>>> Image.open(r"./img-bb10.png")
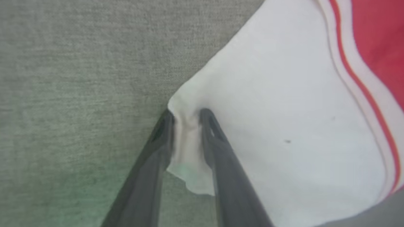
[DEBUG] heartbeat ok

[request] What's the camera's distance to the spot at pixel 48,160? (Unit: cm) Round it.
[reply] 8 cm
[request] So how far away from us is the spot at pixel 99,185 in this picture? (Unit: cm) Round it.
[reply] 9 cm
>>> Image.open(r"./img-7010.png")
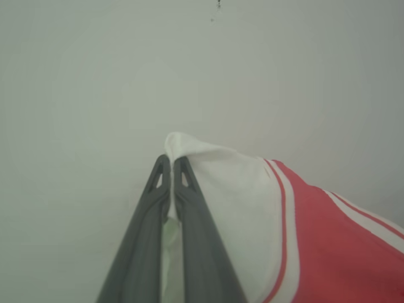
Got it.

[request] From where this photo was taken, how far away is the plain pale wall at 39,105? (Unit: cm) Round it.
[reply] 22 cm
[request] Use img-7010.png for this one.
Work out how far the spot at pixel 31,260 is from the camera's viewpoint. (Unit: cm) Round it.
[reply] 27 cm
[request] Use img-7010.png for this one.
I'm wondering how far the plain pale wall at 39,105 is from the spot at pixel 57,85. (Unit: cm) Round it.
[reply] 3 cm
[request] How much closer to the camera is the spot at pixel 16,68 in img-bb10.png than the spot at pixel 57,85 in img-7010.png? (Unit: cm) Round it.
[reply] 15 cm
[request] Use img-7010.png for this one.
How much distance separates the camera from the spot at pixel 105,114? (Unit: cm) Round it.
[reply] 24 cm
